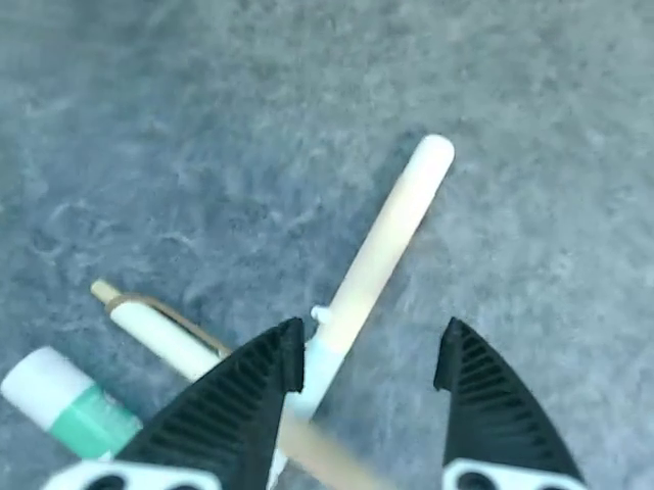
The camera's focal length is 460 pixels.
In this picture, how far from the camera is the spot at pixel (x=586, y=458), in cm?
15.0

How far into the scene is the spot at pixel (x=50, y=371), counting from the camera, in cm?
15.5

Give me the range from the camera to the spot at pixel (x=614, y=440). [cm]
14.9

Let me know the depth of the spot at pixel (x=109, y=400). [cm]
15.8

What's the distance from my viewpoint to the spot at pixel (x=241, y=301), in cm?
16.0

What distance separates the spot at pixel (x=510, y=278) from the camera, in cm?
14.9

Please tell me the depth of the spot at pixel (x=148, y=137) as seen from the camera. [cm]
16.1

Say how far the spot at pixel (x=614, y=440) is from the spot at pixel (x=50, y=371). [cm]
18.7

